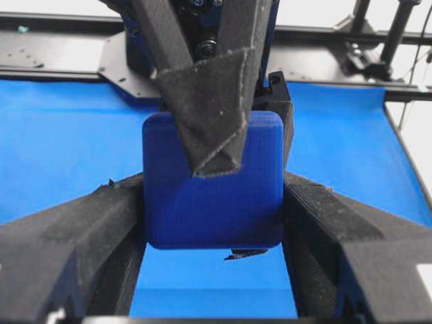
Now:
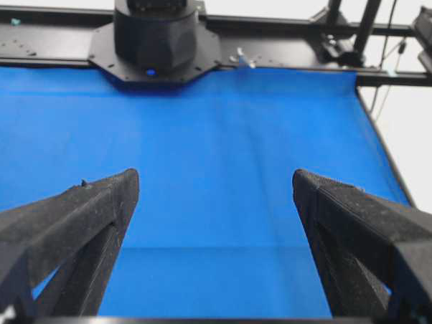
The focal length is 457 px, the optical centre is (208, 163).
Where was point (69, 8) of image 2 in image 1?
[79, 15]
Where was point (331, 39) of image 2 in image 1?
[355, 48]
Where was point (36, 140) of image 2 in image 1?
[41, 163]
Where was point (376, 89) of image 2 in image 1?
[404, 105]
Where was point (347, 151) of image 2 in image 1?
[376, 176]
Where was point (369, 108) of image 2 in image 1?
[398, 126]
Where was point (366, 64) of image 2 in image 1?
[393, 77]
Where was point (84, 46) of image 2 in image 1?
[94, 58]
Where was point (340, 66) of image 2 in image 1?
[366, 79]
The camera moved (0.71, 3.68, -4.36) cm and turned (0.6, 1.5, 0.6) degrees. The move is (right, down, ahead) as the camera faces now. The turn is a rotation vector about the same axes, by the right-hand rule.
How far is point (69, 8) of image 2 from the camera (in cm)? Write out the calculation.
Match in image 1: (79, 15)
Lens distortion: small
Without the rotation = (79, 15) rotated by (-0.6, -1.5, -0.6) degrees = (65, 21)
Parallax in y = 21 − 8 = 13 px
Pixels from centre = 21 − 163 = -142 px
Depth = (focal length × move down − pixels from centre × move ahead) ÷ parallax = (457 × 3.68 − (-142) × (-4.36)) ÷ 13 = (1681.76 − 619.12) ÷ 13 = 1062.64 ÷ 13 = 81.7 cm
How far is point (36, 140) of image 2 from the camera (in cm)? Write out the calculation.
Match in image 1: (41, 163)
Lens distortion: small
Without the rotation = (41, 163) rotated by (-0.6, -1.5, -0.6) degrees = (27, 170)
Parallax in y = 170 − 140 = 30 px
Pixels from centre = 170 − 163 = 7 px
Depth = (focal length × move down − pixels from centre × move ahead) ÷ parallax = (457 × 3.68 − 7 × (-4.36)) ÷ 30 = (1681.76 − (-30.52)) ÷ 30 = 1712.28 ÷ 30 = 57.1 cm
